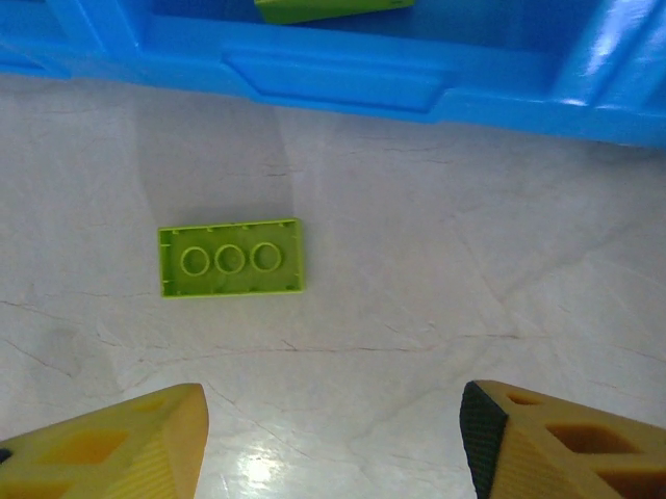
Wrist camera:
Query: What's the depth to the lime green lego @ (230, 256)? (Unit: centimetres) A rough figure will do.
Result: 18 cm
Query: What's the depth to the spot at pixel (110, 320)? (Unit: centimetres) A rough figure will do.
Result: 20 cm
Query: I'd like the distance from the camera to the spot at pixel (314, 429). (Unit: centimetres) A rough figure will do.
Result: 19 cm
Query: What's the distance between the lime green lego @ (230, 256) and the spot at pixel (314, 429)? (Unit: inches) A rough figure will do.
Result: 3 in
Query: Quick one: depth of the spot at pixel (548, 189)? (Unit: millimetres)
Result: 172 mm
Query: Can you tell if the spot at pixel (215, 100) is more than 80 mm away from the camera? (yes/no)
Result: yes
